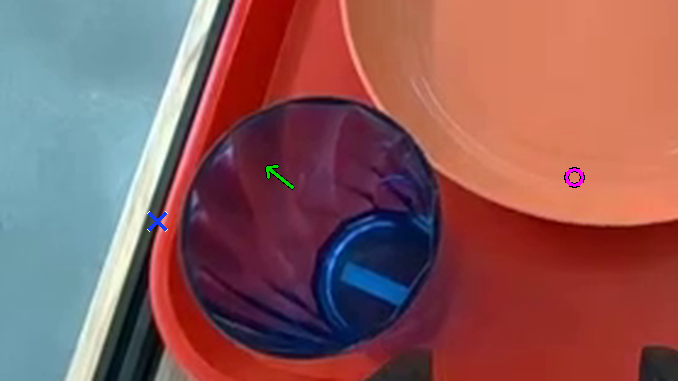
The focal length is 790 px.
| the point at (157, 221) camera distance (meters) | 0.405 |
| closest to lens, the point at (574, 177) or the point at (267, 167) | point at (267, 167) |
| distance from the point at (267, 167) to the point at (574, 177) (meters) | 0.140 |
